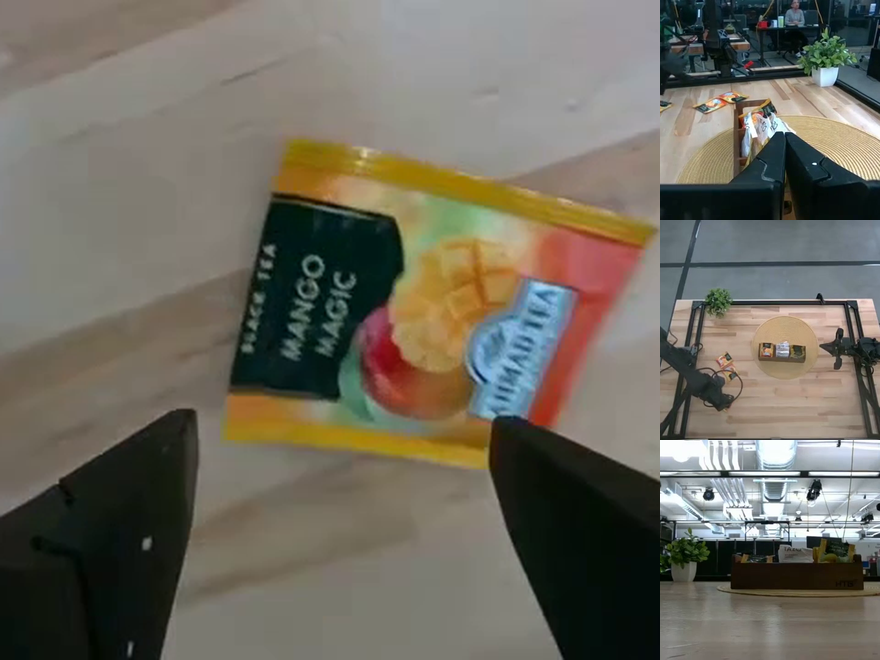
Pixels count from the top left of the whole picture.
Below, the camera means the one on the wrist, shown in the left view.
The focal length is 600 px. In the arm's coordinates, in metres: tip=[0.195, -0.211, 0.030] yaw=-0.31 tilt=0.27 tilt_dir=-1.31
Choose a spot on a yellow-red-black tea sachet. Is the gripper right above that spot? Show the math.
Yellow-red-black tea sachet: pixel (430, 314)
Spot straight below the gripper: (328, 362)
Gap right in the image ≈ 0.021 m
Gap up in the image ≈ 0.011 m
Image right, in the arm's axes = (cos(yaw), sin(yaw)) = (cos(-0.31), sin(-0.31)) = (0.952, -0.305)
Image up, in the arm's axes = (-sin(yaw), cos(yaw)) = (0.305, 0.952)
Move = gap right × image right + gap up × image up = 0.021 × (0.952, -0.305) + 0.011 × (0.305, 0.952) = (0.023, 0.004) m
Goal = tip + move = (0.195, -0.211) + (0.023, 0.004) = (0.218, -0.207) m
Length of the move = √(0.023² + 0.004²) = 0.023 m
Lined up (within 0.02 m)? 0.023 ≥ 0.02, so no
